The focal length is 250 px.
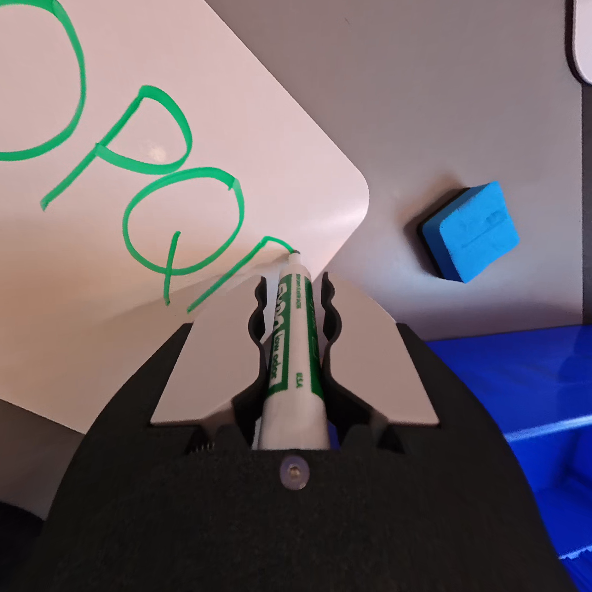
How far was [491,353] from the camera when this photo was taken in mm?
172

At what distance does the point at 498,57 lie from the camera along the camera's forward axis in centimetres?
16.2

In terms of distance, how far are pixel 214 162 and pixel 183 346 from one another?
10.6cm

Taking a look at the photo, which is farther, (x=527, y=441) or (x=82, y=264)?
(x=527, y=441)

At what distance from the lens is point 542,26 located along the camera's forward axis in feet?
0.536

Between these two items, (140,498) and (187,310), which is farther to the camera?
(187,310)

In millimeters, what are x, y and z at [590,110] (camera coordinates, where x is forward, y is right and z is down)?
(186, 215, -136)

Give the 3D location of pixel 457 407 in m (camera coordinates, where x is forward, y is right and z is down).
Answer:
(0.066, 0.041, 0.028)

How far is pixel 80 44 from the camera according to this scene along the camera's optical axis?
0.376 feet

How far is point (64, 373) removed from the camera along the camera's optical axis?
14.5 cm

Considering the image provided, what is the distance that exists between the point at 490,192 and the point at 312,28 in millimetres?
139

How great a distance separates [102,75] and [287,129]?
0.091 meters

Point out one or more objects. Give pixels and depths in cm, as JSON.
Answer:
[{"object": "whiteboard", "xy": [221, 90], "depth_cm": 13.2}, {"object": "marker", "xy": [295, 368], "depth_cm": 7.5}]

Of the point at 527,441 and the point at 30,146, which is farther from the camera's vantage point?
the point at 527,441

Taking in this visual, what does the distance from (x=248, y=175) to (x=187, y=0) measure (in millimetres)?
80

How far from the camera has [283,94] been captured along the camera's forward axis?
0.455ft

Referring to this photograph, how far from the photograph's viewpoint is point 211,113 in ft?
0.436

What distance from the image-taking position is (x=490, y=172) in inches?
7.05
